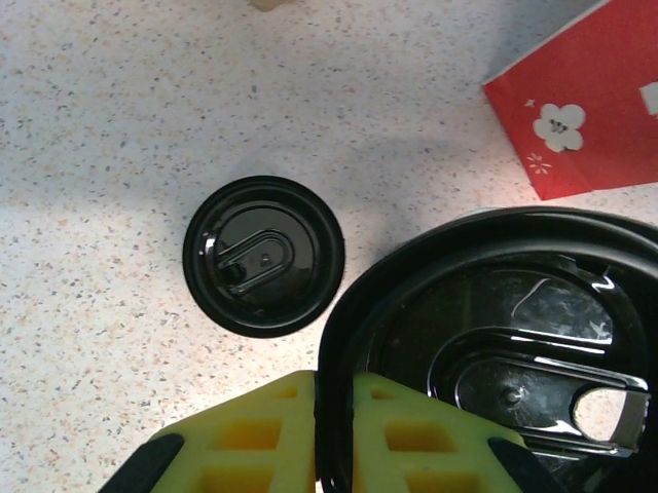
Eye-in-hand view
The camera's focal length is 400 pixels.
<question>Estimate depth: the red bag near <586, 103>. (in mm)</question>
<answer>249mm.</answer>
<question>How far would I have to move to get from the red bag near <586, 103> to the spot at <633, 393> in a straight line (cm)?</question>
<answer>21.4cm.</answer>
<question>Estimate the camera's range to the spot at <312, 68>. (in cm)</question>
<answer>29.1cm.</answer>
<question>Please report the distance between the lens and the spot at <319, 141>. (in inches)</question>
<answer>11.4in.</answer>
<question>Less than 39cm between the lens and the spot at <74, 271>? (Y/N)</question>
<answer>Y.</answer>
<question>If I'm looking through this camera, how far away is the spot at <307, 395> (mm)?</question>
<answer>76mm.</answer>
